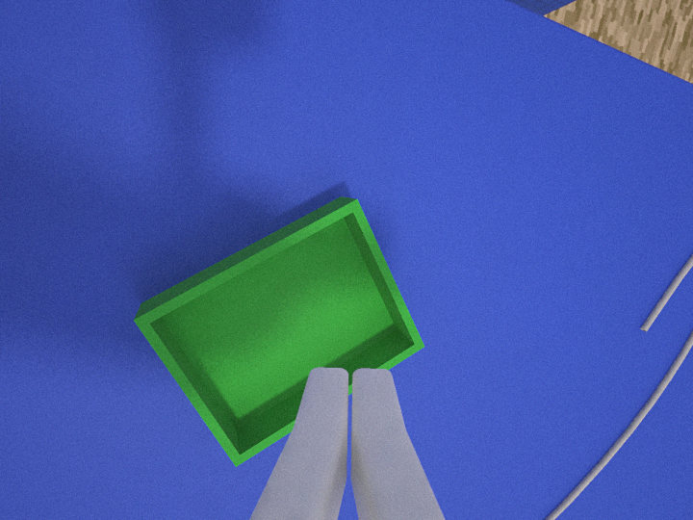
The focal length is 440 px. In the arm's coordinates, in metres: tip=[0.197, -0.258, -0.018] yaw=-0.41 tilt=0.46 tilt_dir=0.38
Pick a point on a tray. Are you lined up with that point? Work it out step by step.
Tray: pixel (279, 325)
Spot straight below the gripper: (291, 311)
Gap right in the picture ≈ -0.005 m
Gap up in the picture ≈ -0.006 m
Picture right, in the arm's axes = (cos(yaw), sin(yaw)) = (cos(-0.41), sin(-0.41)) = (0.917, -0.399)
Picture up, in the arm's axes = (-sin(yaw), cos(yaw)) = (0.399, 0.917)
Move = gap right · picture right + gap up · picture up = -0.005 · (0.917, -0.399) + (-0.006) · (0.399, 0.917) = (-0.007, -0.004) m
New position = tip + move = (0.197, -0.258) + (-0.007, -0.004) = (0.190, -0.262) m
Distance to move = √((-0.007)² + (-0.004)²) = 0.008 m
Lined up (within 0.02 m)? 0.008 < 0.02, so yes
